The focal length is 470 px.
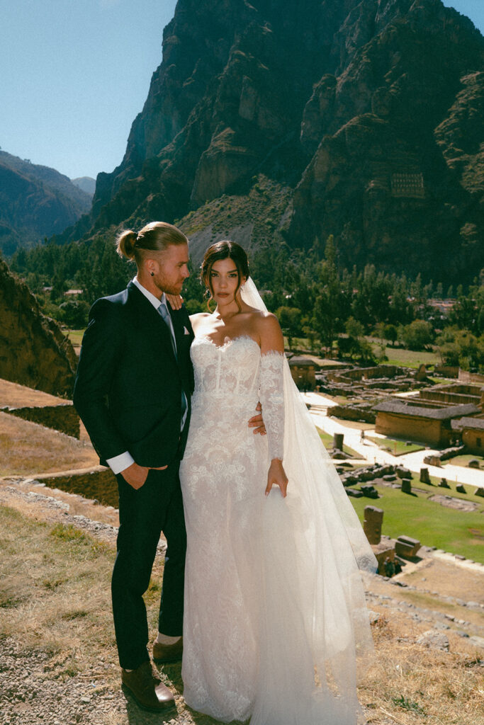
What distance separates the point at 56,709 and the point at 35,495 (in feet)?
18.6

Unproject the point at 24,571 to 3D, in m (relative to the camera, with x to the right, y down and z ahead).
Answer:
(-1.99, 1.91, 4.31)

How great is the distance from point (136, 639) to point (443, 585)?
1444cm

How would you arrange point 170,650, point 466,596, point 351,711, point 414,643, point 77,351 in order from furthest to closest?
point 77,351 > point 466,596 > point 414,643 > point 170,650 > point 351,711

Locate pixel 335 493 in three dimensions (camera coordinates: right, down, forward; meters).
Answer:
(0.68, 0.95, 3.41)

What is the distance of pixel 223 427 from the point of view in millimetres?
3203

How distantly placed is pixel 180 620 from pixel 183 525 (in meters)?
0.70

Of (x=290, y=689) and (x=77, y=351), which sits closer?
(x=290, y=689)

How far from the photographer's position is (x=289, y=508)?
3.07 metres

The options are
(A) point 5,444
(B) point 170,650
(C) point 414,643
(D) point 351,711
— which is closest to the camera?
(D) point 351,711

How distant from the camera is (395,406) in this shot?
37.4 meters

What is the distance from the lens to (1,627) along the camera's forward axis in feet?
11.2

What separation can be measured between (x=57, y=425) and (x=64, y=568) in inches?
466

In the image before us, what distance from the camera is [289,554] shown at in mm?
2963

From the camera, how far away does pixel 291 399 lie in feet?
11.5

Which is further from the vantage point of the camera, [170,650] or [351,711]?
[170,650]

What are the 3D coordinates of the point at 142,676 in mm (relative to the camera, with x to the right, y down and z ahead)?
(-611, 1920, 2881)

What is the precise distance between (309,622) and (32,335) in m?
25.7

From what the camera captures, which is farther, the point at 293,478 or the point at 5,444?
the point at 5,444

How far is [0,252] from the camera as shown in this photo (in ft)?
121

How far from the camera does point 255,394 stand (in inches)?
131

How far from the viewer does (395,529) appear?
19.7m

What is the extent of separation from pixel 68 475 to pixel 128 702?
759 centimetres
